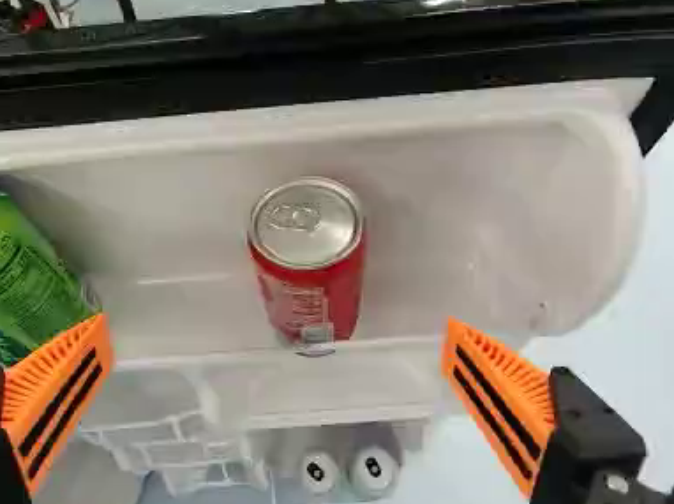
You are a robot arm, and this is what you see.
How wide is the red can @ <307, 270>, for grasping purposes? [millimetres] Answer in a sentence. The red can @ <307, 270> measures 49 millimetres across.
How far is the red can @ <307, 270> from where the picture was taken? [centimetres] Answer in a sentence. Along the camera's viewing axis, the red can @ <307, 270> is 18.2 centimetres out.
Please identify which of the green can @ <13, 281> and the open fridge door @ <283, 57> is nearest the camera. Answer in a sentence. For the green can @ <13, 281> versus the open fridge door @ <283, 57>, closer to the camera is the open fridge door.
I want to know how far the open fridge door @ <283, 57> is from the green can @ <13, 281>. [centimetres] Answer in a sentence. The vector from the open fridge door @ <283, 57> to the green can @ <13, 281> has a length of 16.1 centimetres.
